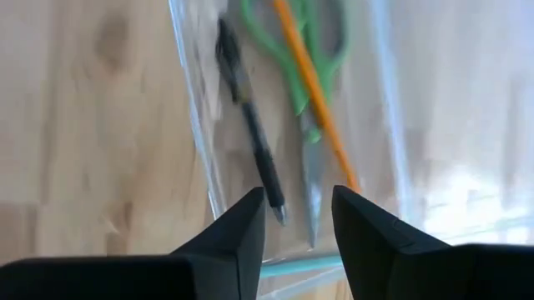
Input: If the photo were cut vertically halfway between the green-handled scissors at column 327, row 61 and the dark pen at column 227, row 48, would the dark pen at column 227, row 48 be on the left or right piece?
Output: left
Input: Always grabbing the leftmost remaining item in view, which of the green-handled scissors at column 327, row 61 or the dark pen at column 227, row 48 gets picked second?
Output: the green-handled scissors
